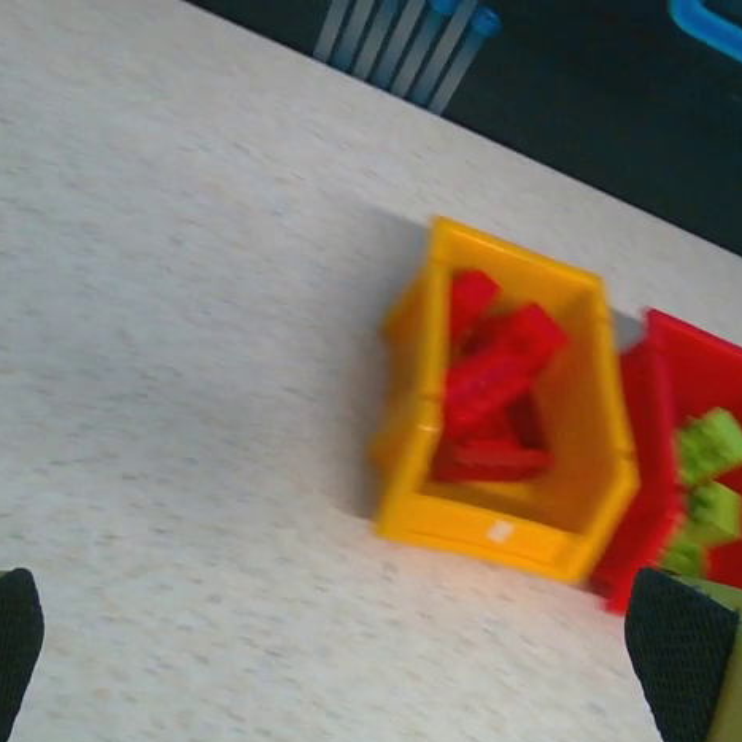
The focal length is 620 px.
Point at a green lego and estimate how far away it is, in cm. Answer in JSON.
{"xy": [715, 445], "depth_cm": 37.4}
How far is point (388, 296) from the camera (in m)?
0.425
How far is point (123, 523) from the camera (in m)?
0.297
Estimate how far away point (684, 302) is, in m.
0.536
